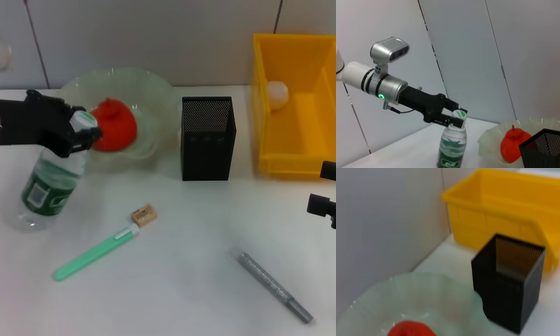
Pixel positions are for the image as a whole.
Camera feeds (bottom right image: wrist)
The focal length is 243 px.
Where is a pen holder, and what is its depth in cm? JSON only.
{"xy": [510, 283], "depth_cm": 30.2}
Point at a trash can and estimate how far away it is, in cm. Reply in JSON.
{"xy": [504, 220], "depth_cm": 40.3}
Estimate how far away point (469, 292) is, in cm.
35.6
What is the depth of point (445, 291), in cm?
37.8
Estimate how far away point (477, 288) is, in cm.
34.9
